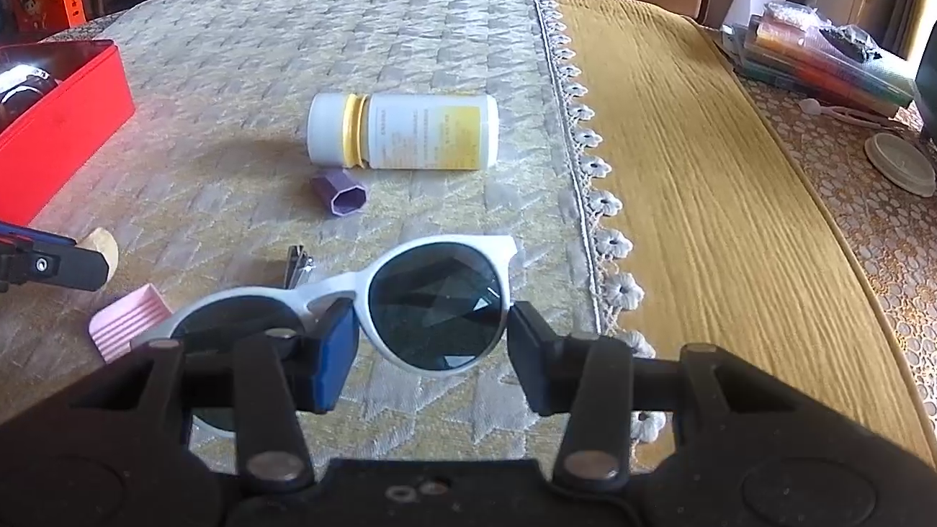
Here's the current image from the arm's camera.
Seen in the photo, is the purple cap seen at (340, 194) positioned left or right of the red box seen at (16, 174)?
right
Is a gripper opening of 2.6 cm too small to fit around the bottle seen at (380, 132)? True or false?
True
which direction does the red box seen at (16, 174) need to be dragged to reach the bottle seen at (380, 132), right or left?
right
